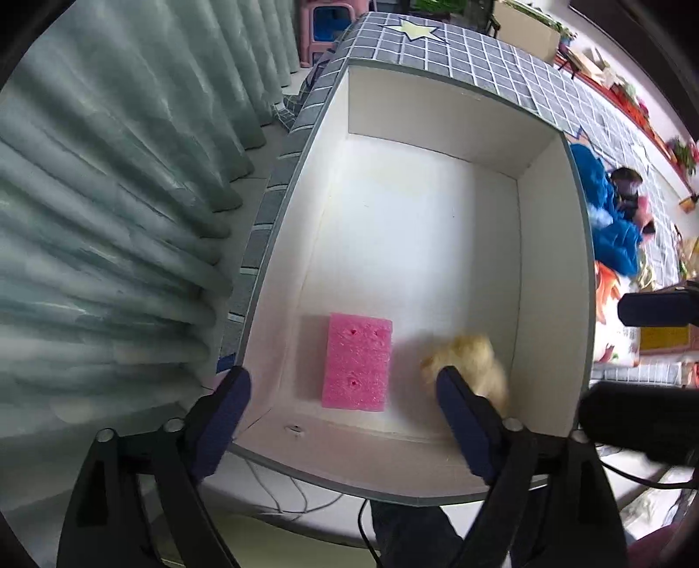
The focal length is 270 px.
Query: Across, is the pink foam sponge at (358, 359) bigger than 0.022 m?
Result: Yep
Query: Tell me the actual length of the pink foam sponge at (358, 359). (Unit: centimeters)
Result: Probably 7 cm.
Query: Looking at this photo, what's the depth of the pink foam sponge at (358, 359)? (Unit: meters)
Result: Somewhere near 0.19 m.
